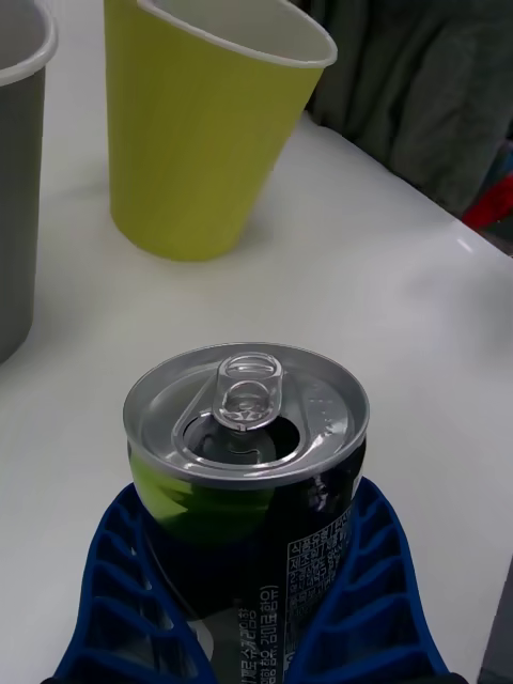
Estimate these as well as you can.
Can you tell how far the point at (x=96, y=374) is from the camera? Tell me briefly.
35.9 centimeters or so.
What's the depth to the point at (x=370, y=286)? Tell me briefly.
The point at (x=370, y=286) sits about 56.9 centimeters away.
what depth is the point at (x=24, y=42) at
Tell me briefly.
Close to 23.0 centimeters.
